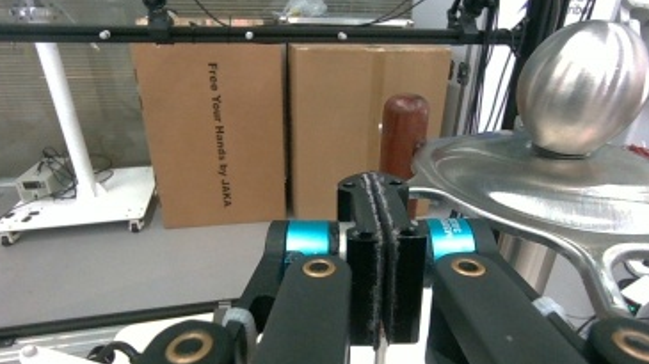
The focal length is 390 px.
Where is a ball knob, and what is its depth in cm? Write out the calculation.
Position in the image: (584, 77)
Edge pixels: (551, 36), (616, 134)
Span in pixels = √((616 - 551)² + (134 - 36)²) = 118 px
True span ≈ 3.2 cm
Depth = focal length · true span / span in pixels = 390 · 3.2 / 118 = 10.6 cm
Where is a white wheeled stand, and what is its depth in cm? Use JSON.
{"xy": [77, 199], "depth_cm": 205.1}
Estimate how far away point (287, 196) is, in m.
2.078
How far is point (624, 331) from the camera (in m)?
0.055
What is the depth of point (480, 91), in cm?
119.8
